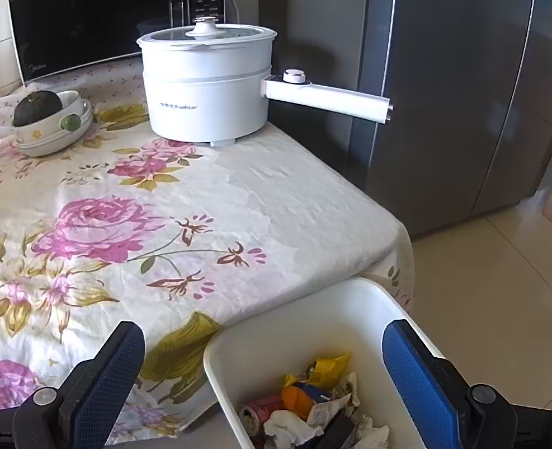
Input: How far off is the spot at x=443, y=432 from whoever took this picture? (in meters) Just the number.
Output: 0.066
Input: camera to the spot at x=119, y=125 distance pls
(in meters) Just the number.
Output: 0.617
Input: The spot at x=44, y=316 and the spot at x=304, y=430: which one is nearer to the camera?
Output: spot at x=44, y=316
